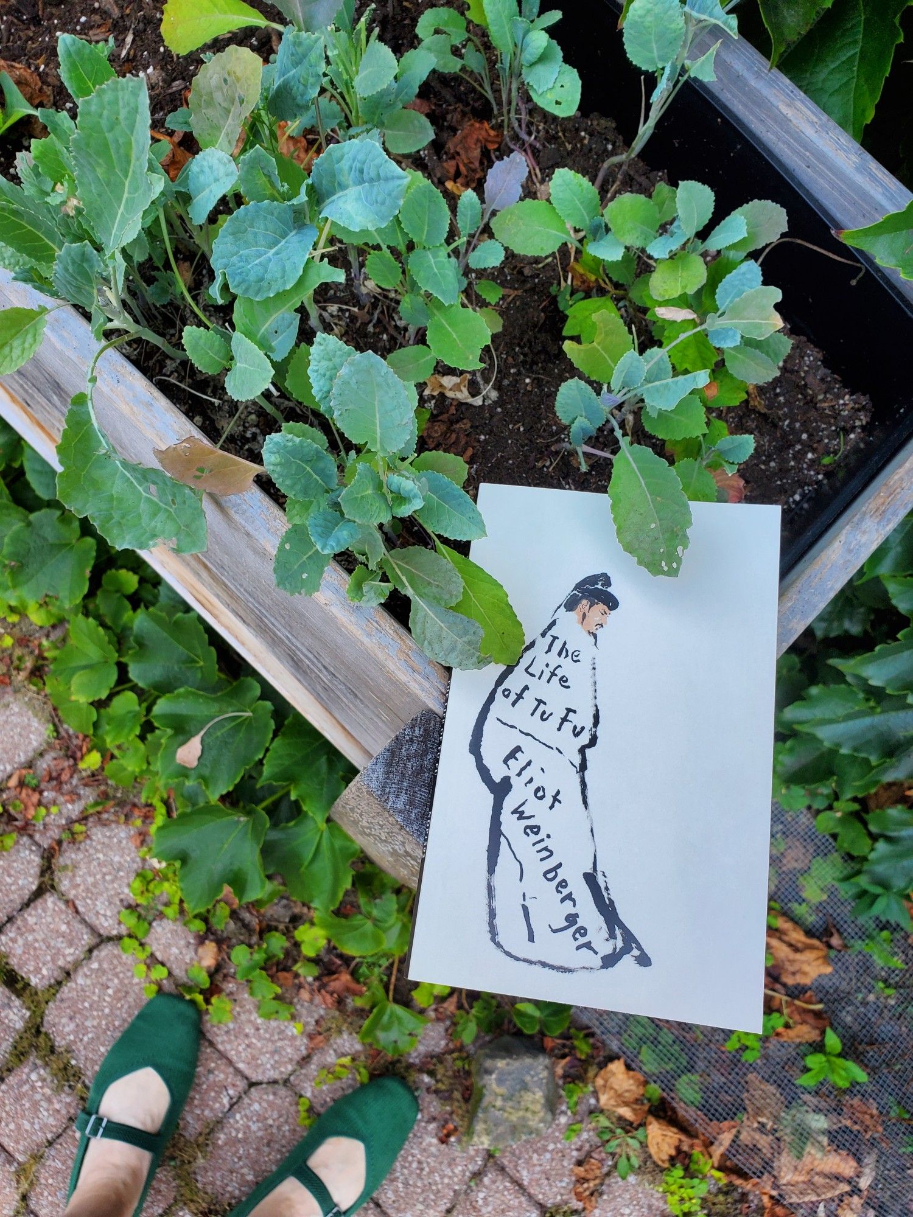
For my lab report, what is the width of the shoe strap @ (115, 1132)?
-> 1.3 centimetres
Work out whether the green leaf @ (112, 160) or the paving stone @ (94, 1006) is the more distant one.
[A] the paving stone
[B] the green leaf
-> [A] the paving stone
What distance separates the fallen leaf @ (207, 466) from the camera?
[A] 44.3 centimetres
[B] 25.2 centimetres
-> [A] 44.3 centimetres
